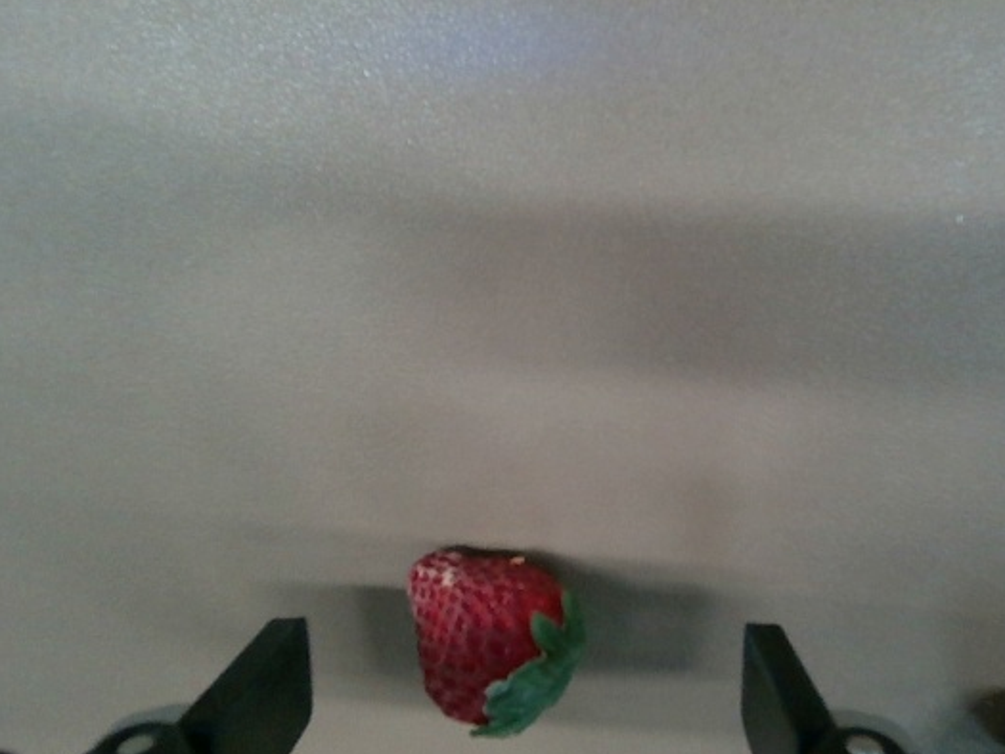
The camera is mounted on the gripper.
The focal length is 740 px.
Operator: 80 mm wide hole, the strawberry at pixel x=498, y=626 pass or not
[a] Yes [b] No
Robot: [a] Yes
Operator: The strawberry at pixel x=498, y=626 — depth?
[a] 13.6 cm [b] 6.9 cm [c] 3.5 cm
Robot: [a] 13.6 cm
